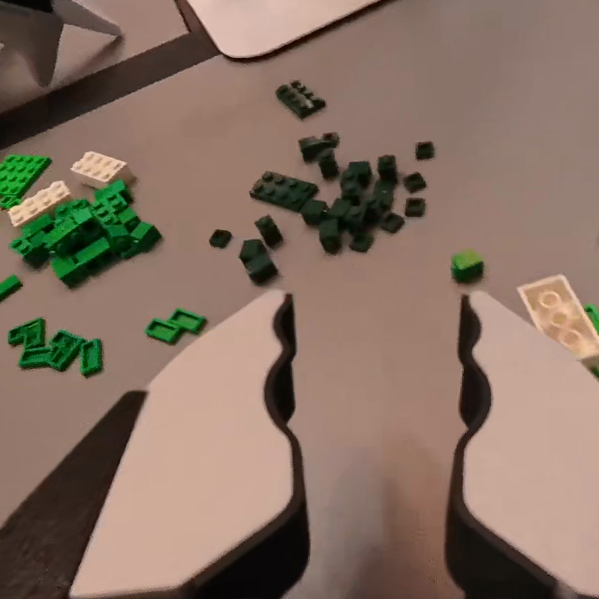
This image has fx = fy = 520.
**How far into the scene is the spot at pixel column 27, row 347, counting from the camera (cm)? A rough figure will do.**
Roughly 25 cm.

**Is the gap between the camera and the spot at pixel column 326, row 156 smaller than 40 cm? Yes or no?**
Yes.

**Which is at less depth: the spot at pixel column 169, row 562 or the spot at pixel column 414, row 541?**
The spot at pixel column 169, row 562.

**How far away from the viewer does the spot at pixel column 451, row 383 sit (cm)? A rough figure will do.**
Roughly 17 cm.

**Looking at this photo, what's the depth of the spot at pixel column 313, row 56 (cm)? A rough figure will do.**
Roughly 33 cm.

